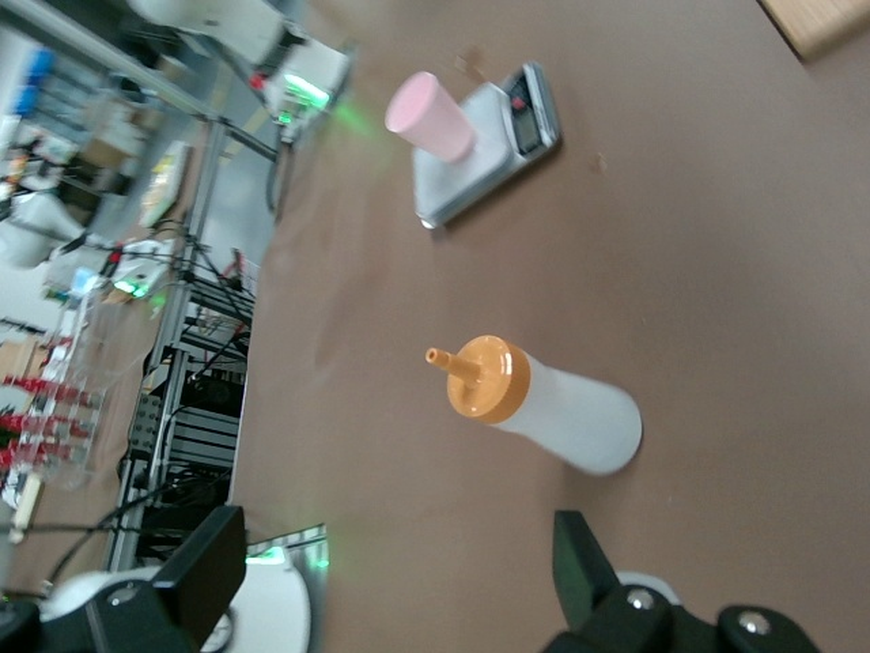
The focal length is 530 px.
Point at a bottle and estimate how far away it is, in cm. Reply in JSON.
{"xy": [581, 418], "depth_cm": 36.8}
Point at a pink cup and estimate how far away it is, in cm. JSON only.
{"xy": [424, 114], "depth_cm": 57.1}
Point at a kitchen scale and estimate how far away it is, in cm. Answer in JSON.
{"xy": [514, 121], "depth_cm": 61.2}
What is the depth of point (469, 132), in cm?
62.2
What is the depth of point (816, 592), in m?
0.300
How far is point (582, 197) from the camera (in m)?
0.527
